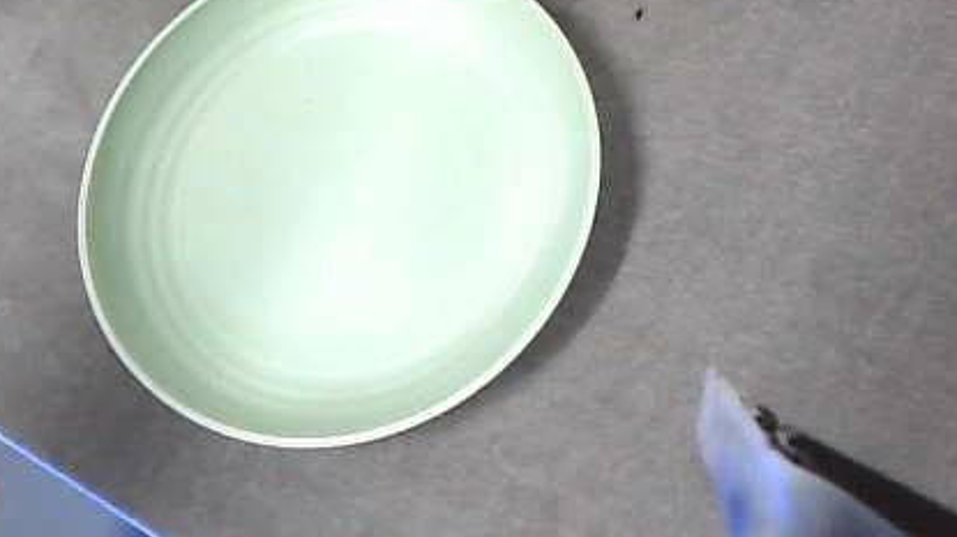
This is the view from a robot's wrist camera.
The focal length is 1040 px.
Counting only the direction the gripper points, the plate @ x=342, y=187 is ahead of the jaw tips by 25 centimeters.
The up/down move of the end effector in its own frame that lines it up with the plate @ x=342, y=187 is 6 centimeters down.
